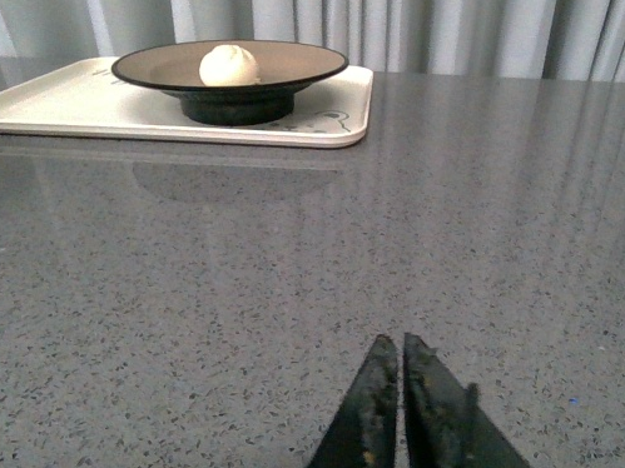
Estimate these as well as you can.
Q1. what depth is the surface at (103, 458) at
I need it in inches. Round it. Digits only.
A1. 7

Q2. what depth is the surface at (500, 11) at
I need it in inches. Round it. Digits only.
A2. 26

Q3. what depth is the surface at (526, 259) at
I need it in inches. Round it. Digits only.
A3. 11

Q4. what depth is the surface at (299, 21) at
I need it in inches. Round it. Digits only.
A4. 27

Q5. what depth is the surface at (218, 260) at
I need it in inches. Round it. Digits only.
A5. 11

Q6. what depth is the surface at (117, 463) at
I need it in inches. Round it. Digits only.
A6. 7

